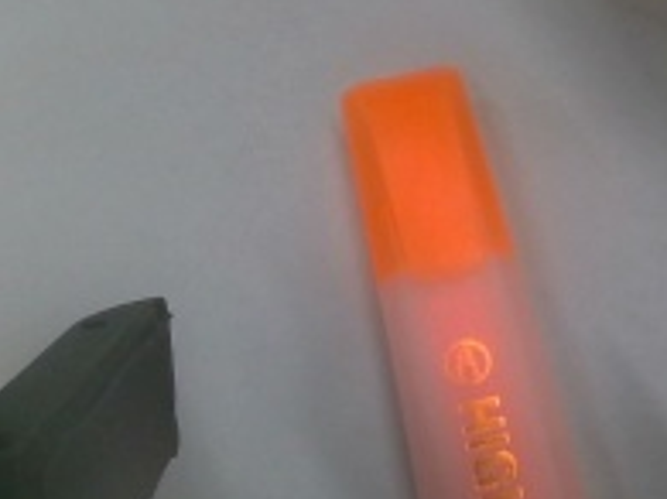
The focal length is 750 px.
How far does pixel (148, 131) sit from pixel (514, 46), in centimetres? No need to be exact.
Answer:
8 cm
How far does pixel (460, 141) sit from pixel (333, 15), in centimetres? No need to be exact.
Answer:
5 cm
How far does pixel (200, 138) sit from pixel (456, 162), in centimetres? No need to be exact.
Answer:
6 cm
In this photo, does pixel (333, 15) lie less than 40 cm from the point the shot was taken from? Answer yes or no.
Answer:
Yes
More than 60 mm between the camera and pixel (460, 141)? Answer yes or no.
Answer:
Yes
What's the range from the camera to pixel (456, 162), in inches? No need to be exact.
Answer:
5 in
